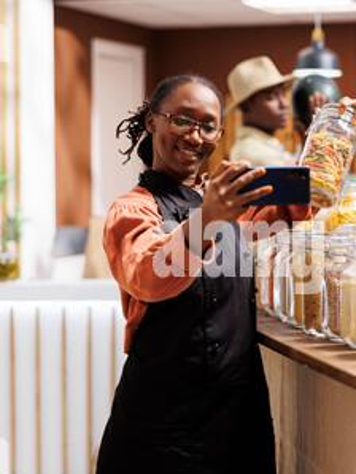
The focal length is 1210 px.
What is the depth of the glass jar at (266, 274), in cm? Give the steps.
Edge pixels: (265, 237), (263, 310)
Actual span ≈ 18.4 cm
Span in the image = √((265 − 263)² + (310 − 237)²) = 73 px
Depth = focal length × actual span / span in the image = 1210 × 18.4 / 73 = 305.0 cm
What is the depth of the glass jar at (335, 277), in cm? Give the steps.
Edge pixels: (337, 228), (333, 339)
Actual span ≈ 23.5 cm
Span in the image = √((337 − 333)² + (339 − 228)²) = 111 px
Depth = focal length × actual span / span in the image = 1210 × 23.5 / 111 = 256.2 cm
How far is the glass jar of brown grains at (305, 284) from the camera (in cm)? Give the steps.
Edge pixels: (307, 221), (307, 332)
Actual span ≈ 24.7 cm
Span in the image = 332 − 221 = 111 px
Depth = focal length × actual span / span in the image = 1210 × 24.7 / 111 = 269.3 cm
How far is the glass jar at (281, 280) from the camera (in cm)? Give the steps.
Edge pixels: (282, 228), (280, 319)
Actual span ≈ 21.5 cm
Span in the image = √((282 − 280)² + (319 − 228)²) = 91 px
Depth = focal length × actual span / span in the image = 1210 × 21.5 / 91 = 285.9 cm
